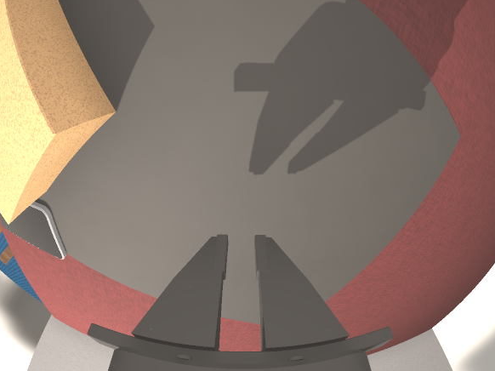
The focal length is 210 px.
1. Which is in closer range of the fingertips, the phone seen at (36, 229) or the spot at pixel (289, 256)?
The spot at pixel (289, 256).
2. sideways and vertical correction to aim the gripper at the spot at pixel (446, 254)?
Adjust 34.8 centimeters to the right and 13.1 centimeters down.
3. Is it a move to the right to line the TCP up with the spot at pixel (84, 317)?
No.
4. At what distance from the camera does the spot at pixel (84, 317) appear?
Roughly 25.4 centimeters from the viewpoint.
5. Along the approach direction, how far must the gripper still advance to reach the spot at pixel (446, 254)?
4.8 centimeters forward.
